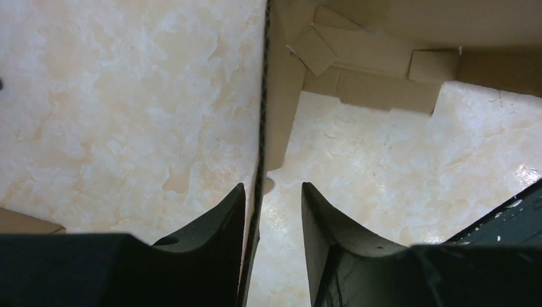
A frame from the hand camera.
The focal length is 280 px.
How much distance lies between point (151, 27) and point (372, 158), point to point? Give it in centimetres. 25.4 centimetres
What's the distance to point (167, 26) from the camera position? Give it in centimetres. 26.6 centimetres
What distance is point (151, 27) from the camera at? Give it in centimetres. 26.8 centimetres
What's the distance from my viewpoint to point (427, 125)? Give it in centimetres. 26.3 centimetres
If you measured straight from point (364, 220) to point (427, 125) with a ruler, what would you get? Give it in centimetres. 11.6 centimetres
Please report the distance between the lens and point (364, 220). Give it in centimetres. 29.5 centimetres
